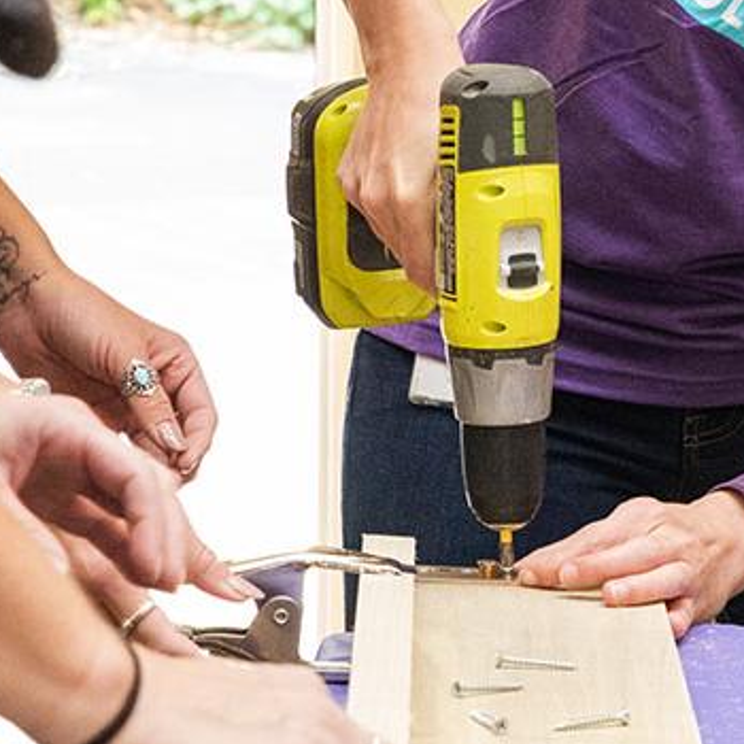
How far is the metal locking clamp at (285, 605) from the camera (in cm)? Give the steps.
Edge pixels: (190, 628), (511, 579)
True size ≈ 22.9 cm
Size in the image = sqrt((511 - 190)^2 + (628 - 579)^2) = 325 px
Focal length ≈ 2340 px
Distance from the camera = focal length * true size / size in the image = 2340 * 22.9 / 325 = 164.9 cm
